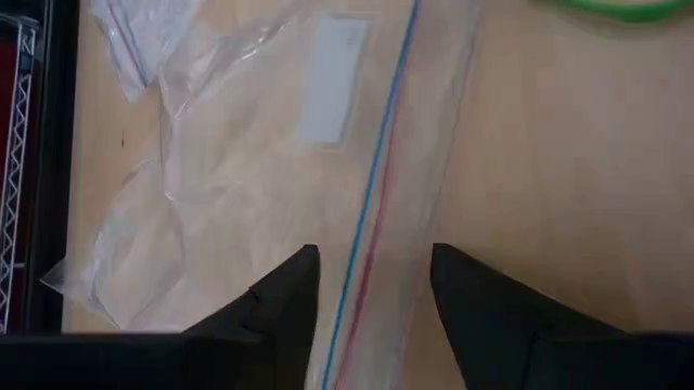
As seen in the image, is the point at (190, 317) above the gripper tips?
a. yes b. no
b. no
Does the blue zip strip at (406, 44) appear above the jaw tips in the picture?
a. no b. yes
b. yes
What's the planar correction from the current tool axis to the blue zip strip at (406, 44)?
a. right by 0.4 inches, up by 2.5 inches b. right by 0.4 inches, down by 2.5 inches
a. right by 0.4 inches, up by 2.5 inches
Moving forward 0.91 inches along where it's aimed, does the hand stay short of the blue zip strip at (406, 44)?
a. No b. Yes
b. Yes
